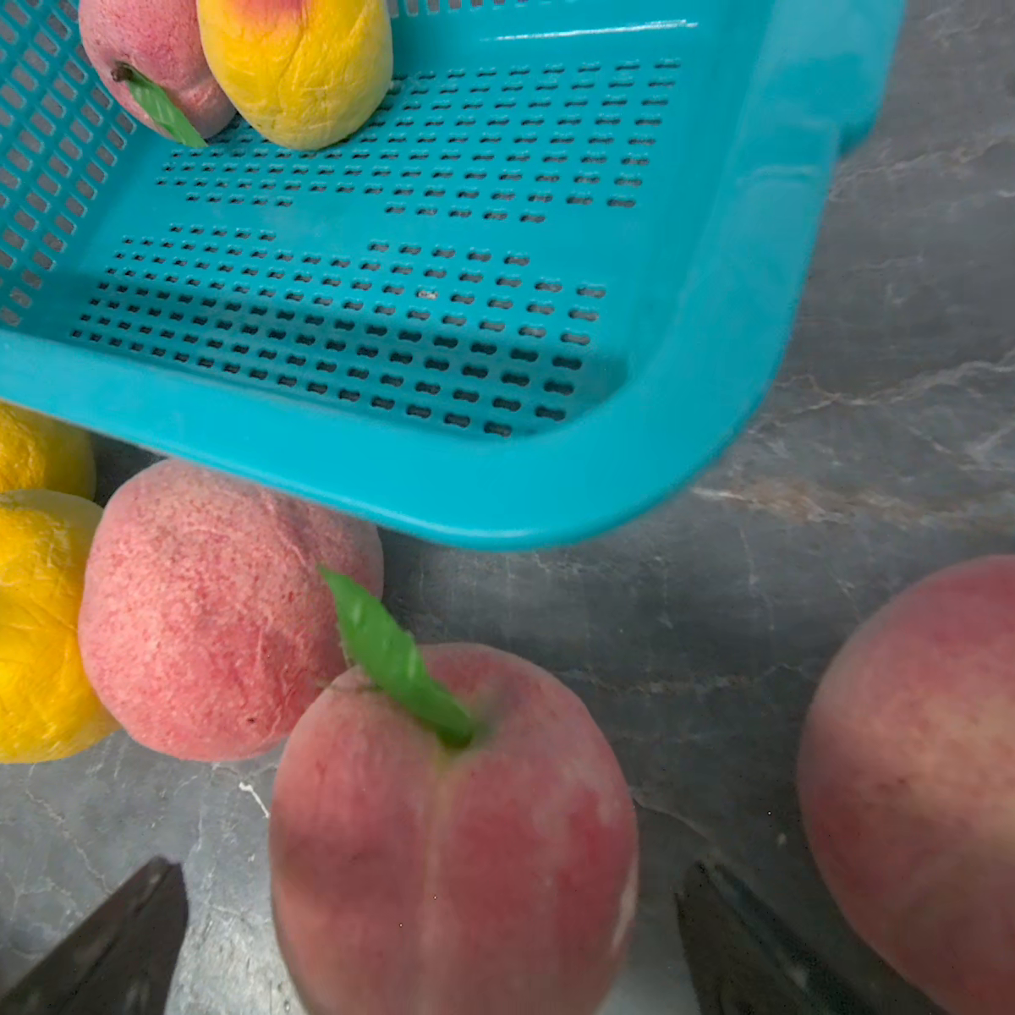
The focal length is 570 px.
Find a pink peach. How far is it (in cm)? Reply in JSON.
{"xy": [408, 843], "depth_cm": 8.9}
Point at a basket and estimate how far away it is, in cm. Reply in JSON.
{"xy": [458, 322], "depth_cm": 21.1}
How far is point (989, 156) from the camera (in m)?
0.171
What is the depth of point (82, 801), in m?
0.196
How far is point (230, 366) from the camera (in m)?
0.243
